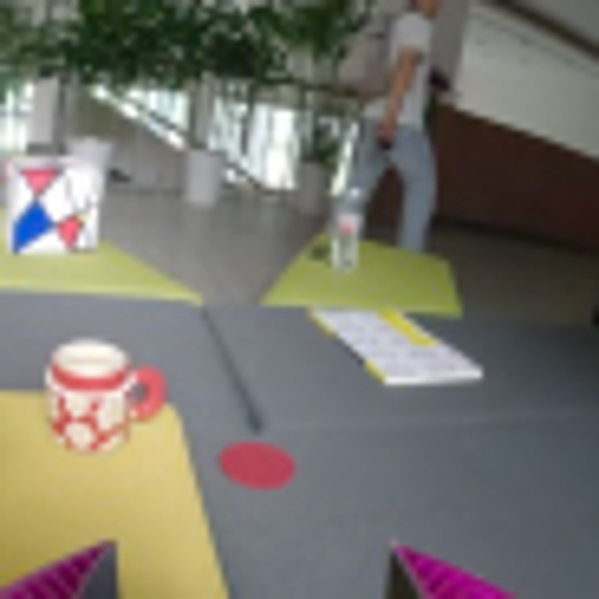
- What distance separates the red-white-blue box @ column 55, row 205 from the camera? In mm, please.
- about 1226 mm
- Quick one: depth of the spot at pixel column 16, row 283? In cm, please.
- about 104.9 cm
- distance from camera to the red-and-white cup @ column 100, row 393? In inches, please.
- about 20.2 in
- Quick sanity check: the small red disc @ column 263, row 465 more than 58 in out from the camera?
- nope
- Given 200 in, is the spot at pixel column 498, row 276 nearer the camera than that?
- yep
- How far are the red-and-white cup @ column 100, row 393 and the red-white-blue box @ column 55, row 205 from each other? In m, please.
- about 0.864 m
